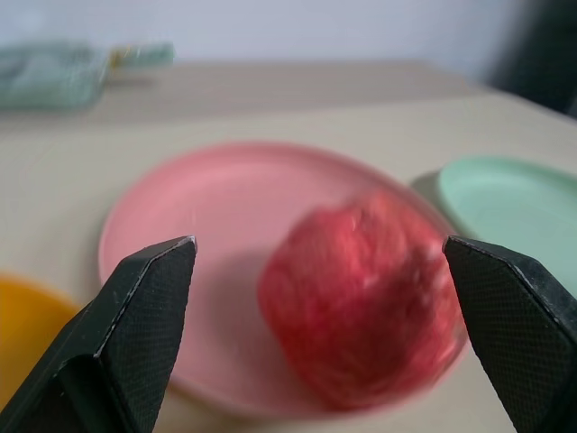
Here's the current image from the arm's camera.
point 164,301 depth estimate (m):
0.079
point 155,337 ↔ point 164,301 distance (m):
0.009
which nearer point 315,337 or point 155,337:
point 155,337
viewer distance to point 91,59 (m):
0.390
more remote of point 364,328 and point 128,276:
point 364,328
